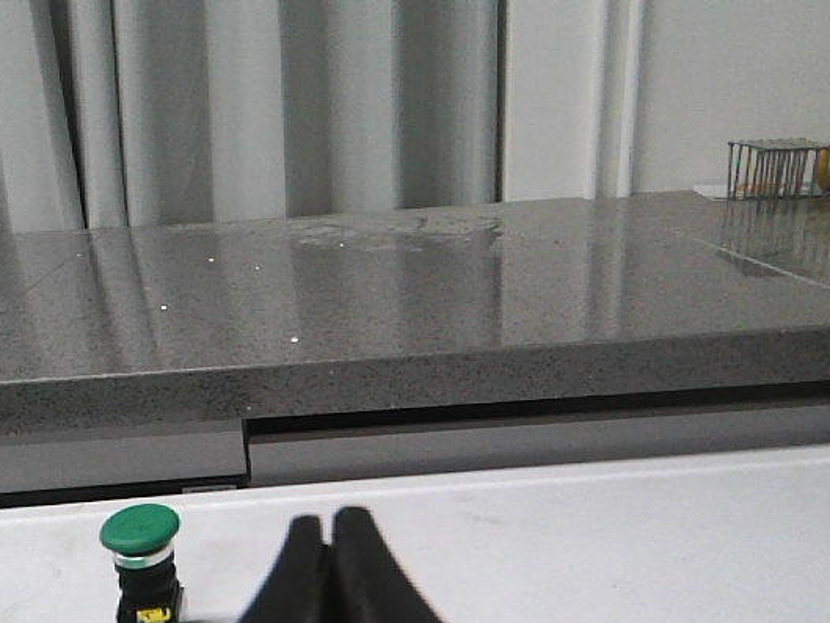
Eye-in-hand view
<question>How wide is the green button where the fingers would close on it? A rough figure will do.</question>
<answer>I'd estimate 0.04 metres.</answer>
